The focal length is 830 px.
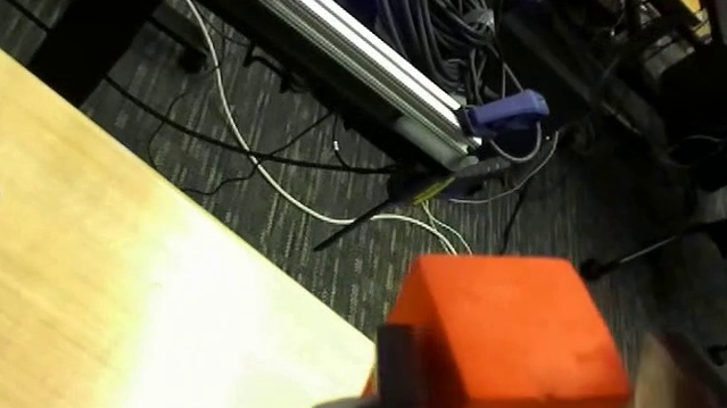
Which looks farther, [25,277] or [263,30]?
[263,30]

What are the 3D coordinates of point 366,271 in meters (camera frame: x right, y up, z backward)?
(0.009, -0.181, -2.232)

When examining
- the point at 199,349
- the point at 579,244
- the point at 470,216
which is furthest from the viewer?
the point at 579,244

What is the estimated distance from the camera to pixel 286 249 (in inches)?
81.15

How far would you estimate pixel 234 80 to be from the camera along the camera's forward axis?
6.918 ft

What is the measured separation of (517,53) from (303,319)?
1761mm

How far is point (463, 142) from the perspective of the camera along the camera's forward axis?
2.416 ft

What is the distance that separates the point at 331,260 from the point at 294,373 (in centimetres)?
178.6

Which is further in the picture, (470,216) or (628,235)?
(628,235)

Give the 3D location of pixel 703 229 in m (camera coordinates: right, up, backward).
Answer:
(1.281, -0.095, -3.118)

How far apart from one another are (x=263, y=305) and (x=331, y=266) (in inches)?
69.85

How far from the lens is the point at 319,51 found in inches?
26.16

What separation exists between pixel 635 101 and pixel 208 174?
2.505 m

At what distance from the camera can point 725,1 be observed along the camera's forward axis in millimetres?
2293

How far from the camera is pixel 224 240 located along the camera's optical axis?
375mm

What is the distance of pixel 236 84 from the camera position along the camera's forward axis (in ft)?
6.891

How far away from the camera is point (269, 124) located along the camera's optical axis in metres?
2.127

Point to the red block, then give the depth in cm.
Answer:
(514, 333), 15.8 cm
